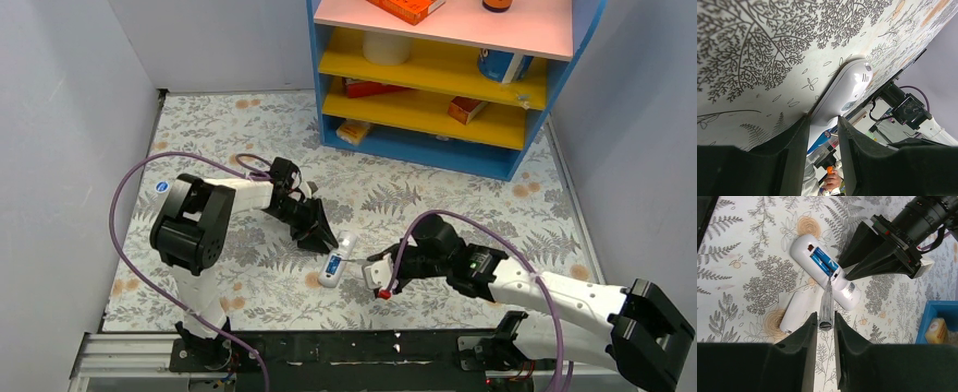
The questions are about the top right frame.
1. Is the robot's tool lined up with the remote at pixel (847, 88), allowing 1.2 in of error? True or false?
false
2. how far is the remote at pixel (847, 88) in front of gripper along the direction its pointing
~5 mm
